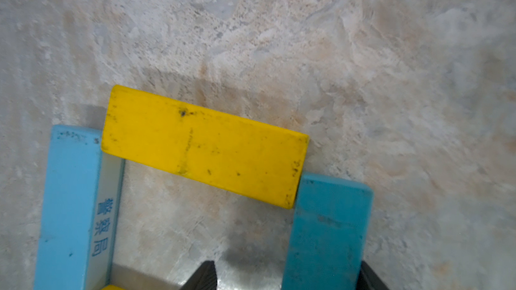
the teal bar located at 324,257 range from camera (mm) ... 86
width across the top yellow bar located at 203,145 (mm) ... 29
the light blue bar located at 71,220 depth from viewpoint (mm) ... 101
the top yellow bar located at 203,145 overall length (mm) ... 91
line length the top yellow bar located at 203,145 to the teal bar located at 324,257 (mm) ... 66
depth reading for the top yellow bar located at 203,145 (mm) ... 91
